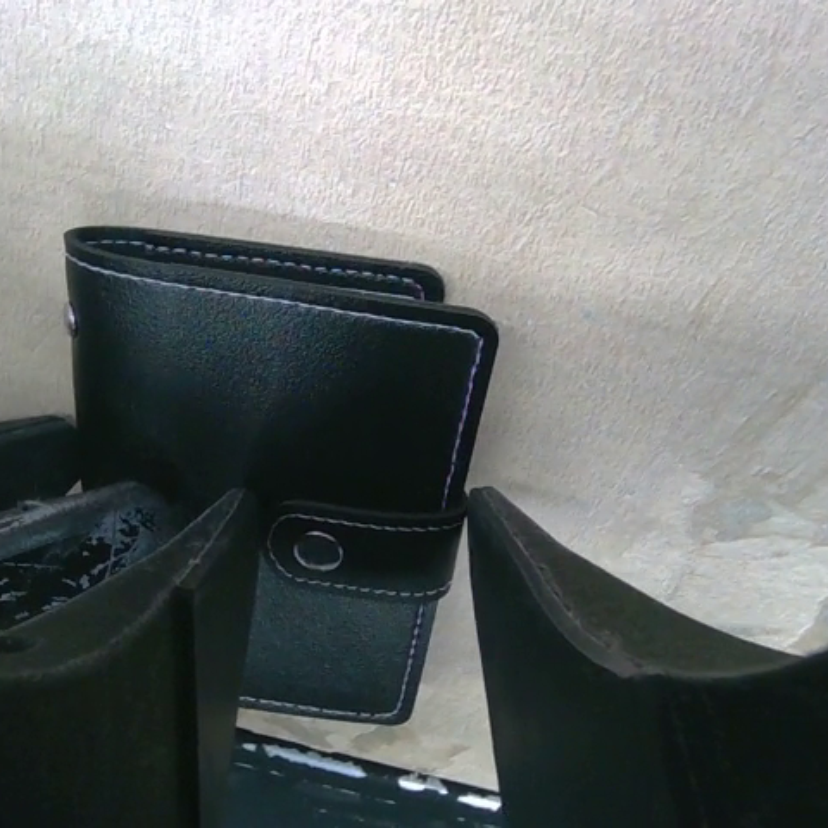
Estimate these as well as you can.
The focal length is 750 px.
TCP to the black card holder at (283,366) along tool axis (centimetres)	1.0
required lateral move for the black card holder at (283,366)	left
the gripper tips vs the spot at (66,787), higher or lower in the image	higher
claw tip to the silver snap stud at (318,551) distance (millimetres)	13
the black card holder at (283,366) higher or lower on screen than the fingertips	higher
